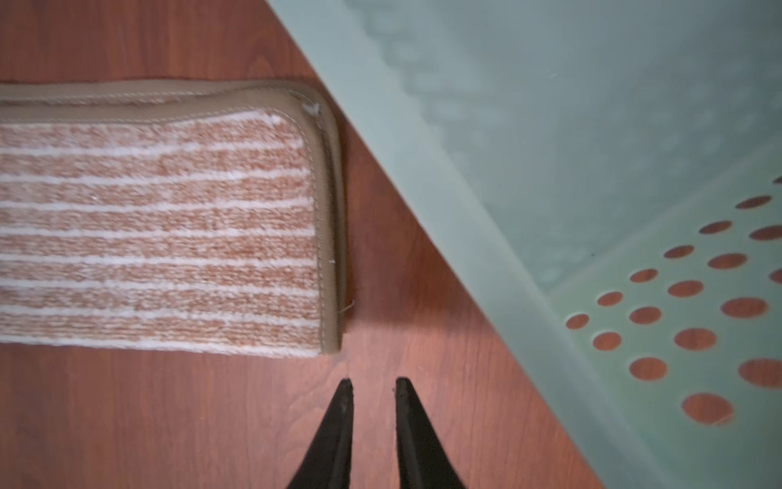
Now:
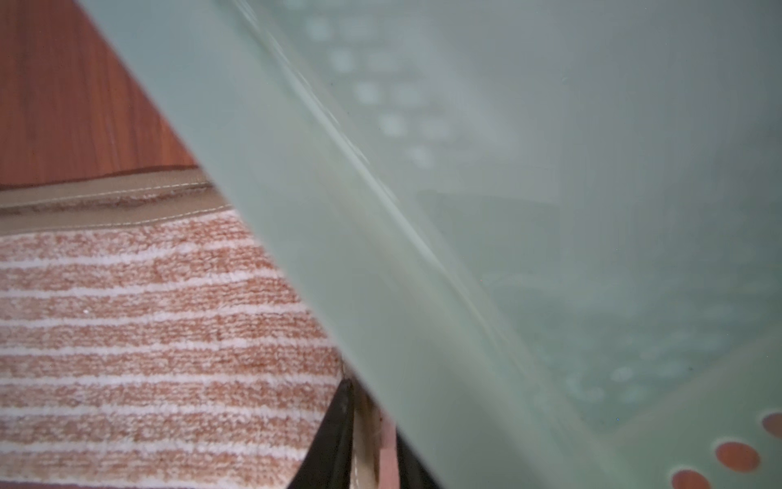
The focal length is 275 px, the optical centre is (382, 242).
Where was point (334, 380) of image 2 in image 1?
[310, 262]
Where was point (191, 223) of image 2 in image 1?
[196, 124]
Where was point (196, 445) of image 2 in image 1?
[189, 314]
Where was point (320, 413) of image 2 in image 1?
[297, 289]
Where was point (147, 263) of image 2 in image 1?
[154, 158]
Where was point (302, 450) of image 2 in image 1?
[281, 317]
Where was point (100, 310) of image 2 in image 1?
[108, 198]
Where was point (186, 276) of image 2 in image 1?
[189, 171]
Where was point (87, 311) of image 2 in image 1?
[95, 198]
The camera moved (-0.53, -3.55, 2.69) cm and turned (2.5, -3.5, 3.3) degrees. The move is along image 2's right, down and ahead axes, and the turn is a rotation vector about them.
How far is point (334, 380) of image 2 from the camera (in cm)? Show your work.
Match in image 1: (310, 262)
Lens distortion: small, but non-square pixels can throw off triangulation
Depth by eye ≈ 11.4 cm
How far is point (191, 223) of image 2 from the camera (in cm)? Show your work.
Match in image 1: (196, 124)
Lens distortion: small, but non-square pixels can throw off triangulation
Depth by eye ≈ 11.8 cm
